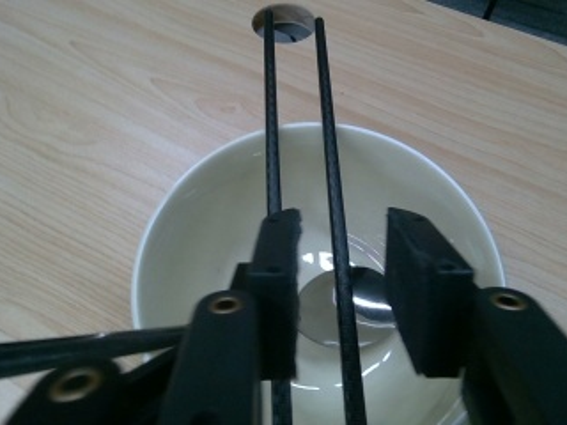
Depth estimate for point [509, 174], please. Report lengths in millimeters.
In this image, the depth of point [509, 174] is roughly 225 millimeters.
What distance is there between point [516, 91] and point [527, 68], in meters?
A string stretched from point [516, 91] to point [527, 68] would measure 0.028 meters.
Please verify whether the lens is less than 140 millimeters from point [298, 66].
No.
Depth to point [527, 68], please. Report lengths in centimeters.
Measured from the camera, point [527, 68] is 26.9 centimeters away.
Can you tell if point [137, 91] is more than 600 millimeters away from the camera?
No.
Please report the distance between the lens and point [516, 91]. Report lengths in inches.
From the viewpoint of this photo, point [516, 91] is 10.2 inches away.
